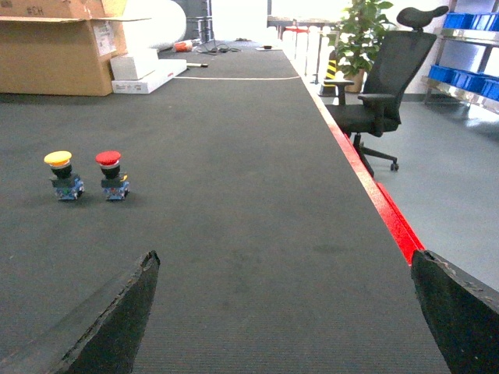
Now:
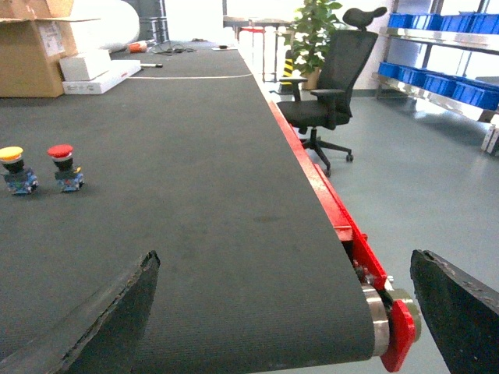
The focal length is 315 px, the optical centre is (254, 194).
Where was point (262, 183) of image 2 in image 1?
[319, 203]
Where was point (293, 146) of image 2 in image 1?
[351, 159]
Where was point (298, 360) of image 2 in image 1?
out of view
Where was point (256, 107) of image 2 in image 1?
[307, 114]
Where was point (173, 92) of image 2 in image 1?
[219, 94]
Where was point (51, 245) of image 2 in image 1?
[95, 264]
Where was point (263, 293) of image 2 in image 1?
[331, 347]
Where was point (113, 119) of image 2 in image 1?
[159, 121]
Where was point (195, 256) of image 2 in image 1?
[249, 291]
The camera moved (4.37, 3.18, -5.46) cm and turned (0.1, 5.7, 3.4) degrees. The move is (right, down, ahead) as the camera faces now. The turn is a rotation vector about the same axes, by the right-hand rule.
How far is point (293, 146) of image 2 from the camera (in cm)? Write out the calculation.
Match in image 1: (351, 159)
Lens distortion: small
Without the rotation = (351, 159) rotated by (-0.1, -5.7, -3.4) degrees = (315, 156)
Parallax in x = 315 − 293 = 22 px
Pixels from centre = 315 − 254 = 61 px
Depth = (focal length × move right − pixels from centre × move ahead) ÷ parallax = (315 × 4.37 − 61 × (-5.46)) ÷ 22 = (1376.55 − (-333.06)) ÷ 22 = 1709.61 ÷ 22 = 77.7 cm
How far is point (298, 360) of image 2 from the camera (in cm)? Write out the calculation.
Match in image 1: out of view, so can't triangulate
Depth by eye ≈ 34.9 cm
